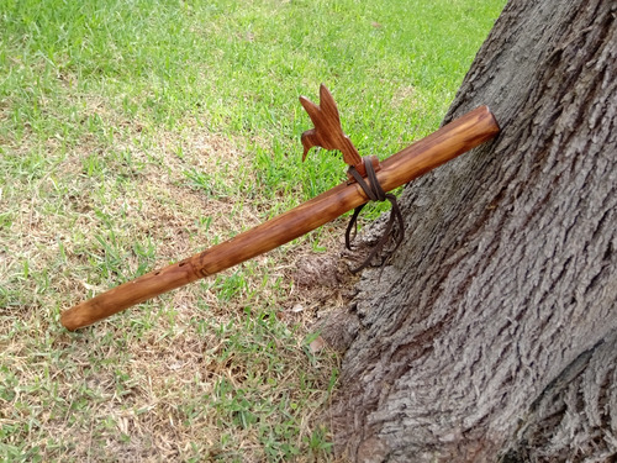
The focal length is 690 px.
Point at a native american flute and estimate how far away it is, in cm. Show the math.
Location: (290, 221)
Edges: (64, 325), (497, 125)
Apparent size = sqrt((497 - 64)^2 + (325 - 125)^2) = 477 px
True size ≈ 56.5 cm
Depth = focal length * true size / apparent size = 690 * 56.5 / 477 = 81.7 cm
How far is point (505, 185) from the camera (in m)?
0.75
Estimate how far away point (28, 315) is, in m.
0.97
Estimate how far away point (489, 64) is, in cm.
86.6
